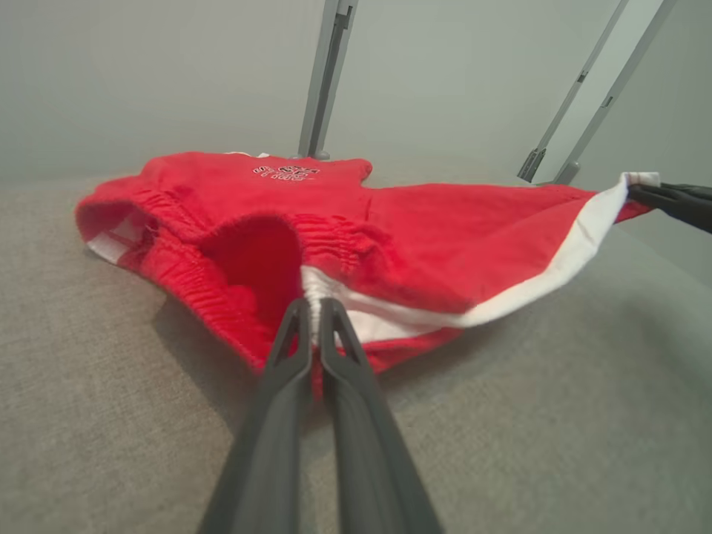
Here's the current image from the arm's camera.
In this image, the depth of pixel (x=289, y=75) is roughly 0.632 m.
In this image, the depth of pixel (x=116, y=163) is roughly 0.530 m.
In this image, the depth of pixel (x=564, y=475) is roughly 0.173 m.
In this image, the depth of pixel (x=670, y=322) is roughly 0.329 m.
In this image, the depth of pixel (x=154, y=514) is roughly 0.108 m.
